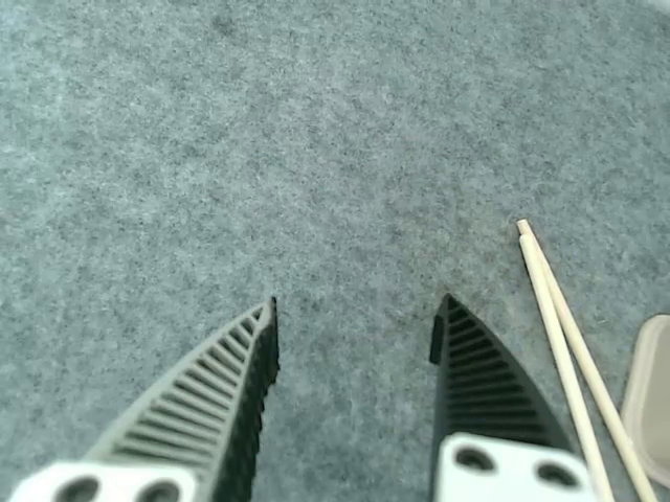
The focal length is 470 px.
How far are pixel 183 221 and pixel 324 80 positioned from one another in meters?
0.084

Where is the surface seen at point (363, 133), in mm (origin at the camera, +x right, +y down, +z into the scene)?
(12, -49, 194)

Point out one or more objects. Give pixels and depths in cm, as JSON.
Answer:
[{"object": "carpet", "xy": [314, 127], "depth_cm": 18.9}]

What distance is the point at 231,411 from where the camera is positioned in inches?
3.59

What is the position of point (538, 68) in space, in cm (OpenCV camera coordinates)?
(9.9, -9.0, 23.0)

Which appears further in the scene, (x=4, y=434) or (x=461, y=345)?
(x=4, y=434)

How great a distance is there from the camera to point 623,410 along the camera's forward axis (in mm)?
183

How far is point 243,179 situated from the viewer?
0.572 feet

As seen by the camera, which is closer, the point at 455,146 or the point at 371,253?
the point at 371,253

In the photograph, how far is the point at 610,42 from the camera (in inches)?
9.85

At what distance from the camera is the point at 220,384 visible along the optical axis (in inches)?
3.86

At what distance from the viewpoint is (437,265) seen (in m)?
0.183

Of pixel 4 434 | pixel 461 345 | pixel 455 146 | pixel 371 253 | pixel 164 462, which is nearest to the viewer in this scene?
pixel 164 462

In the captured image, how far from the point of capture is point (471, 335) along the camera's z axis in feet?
0.357

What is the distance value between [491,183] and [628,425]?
0.108 metres

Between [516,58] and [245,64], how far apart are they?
0.428 feet

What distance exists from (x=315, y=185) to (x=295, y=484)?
10.4 cm

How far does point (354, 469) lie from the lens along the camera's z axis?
154 millimetres
